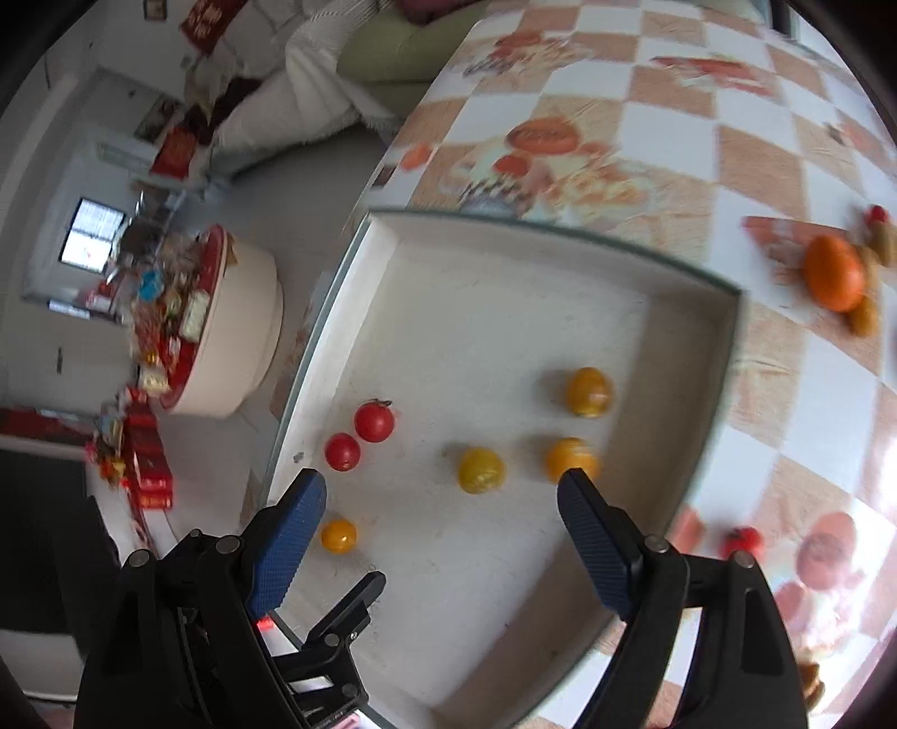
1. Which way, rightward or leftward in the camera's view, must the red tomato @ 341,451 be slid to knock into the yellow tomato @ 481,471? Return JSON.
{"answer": "rightward"}
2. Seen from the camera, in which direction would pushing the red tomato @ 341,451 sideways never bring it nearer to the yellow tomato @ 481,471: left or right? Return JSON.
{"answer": "left"}
